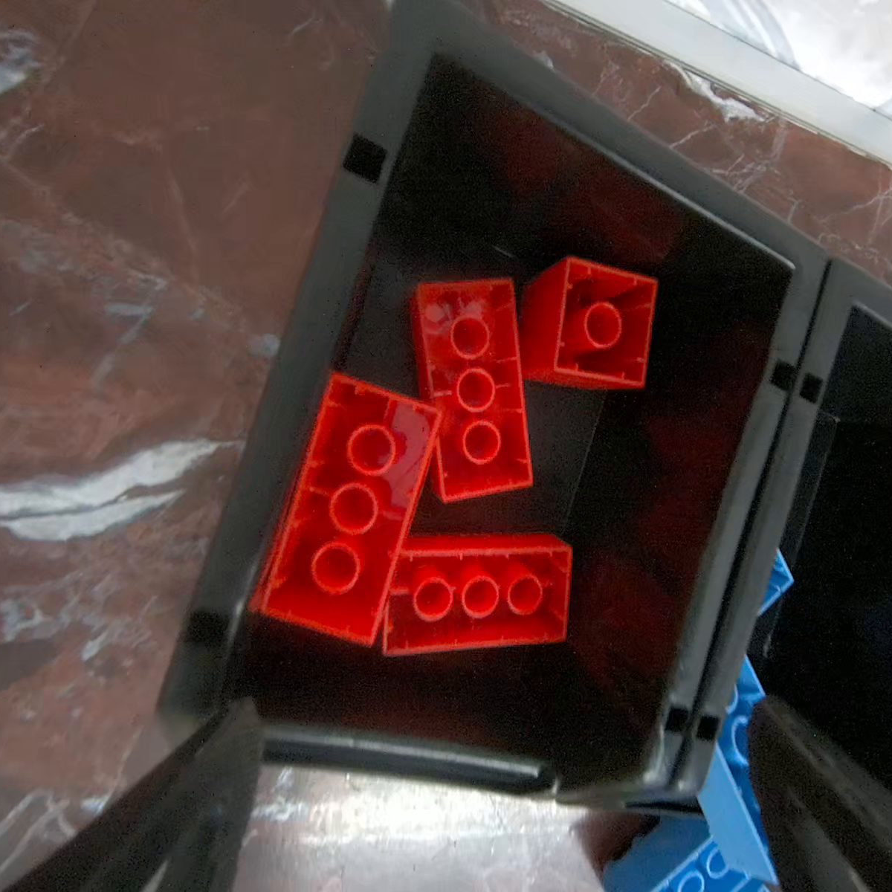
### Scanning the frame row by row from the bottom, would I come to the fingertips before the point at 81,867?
No.

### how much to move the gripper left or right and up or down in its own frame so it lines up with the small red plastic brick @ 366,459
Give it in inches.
1.5in left, then 0.8in up.

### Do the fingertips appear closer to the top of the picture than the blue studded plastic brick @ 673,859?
Yes.

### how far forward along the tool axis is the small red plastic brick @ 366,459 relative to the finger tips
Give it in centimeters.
6.1cm.

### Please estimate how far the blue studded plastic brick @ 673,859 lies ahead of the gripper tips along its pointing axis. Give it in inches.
2.0in.

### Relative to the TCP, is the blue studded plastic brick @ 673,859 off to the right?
Yes.

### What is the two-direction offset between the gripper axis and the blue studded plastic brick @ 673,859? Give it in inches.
2.8in right, then 6.0in down.

